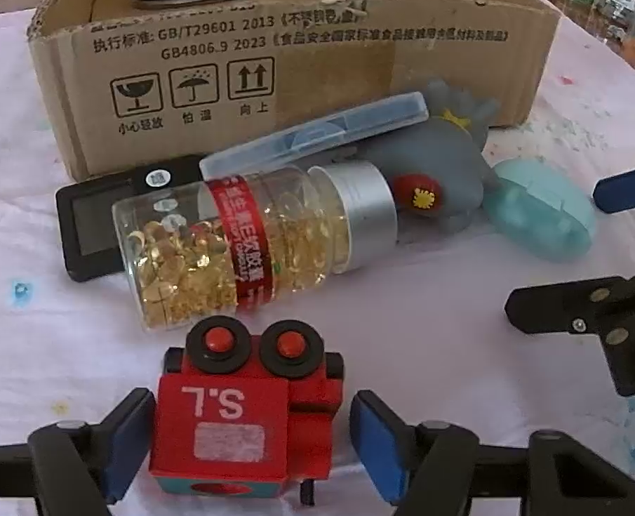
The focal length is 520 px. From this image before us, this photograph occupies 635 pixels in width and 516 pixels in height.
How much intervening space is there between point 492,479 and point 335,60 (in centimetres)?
17.8

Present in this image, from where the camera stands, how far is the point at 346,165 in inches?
7.15

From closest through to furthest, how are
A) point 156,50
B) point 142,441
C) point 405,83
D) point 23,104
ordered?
point 142,441, point 156,50, point 405,83, point 23,104

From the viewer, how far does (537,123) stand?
0.292m

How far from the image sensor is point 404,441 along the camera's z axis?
104 millimetres

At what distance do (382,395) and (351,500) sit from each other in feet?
0.123

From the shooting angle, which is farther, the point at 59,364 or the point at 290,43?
the point at 290,43

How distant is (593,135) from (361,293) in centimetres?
21.2

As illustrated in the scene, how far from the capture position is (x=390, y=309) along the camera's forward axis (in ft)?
0.627

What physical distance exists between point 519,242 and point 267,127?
0.404 feet

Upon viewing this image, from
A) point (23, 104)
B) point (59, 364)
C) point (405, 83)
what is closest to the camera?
point (59, 364)

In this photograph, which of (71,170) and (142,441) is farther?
(71,170)

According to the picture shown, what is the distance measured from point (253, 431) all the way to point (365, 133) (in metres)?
0.113

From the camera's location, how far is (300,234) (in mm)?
163

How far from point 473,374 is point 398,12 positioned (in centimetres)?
14.8

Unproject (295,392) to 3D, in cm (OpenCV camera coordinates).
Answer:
(-0.6, 3.5, 13.5)

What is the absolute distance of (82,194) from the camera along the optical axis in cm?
20.4

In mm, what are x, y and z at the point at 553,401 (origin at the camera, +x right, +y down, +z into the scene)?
(87, 51, 172)

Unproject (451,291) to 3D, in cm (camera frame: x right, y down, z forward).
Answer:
(5.3, 1.3, 20.1)

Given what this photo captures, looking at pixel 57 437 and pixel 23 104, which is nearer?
pixel 57 437

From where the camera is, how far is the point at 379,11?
0.664 ft

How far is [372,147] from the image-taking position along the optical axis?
0.642 feet

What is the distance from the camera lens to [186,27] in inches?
7.13
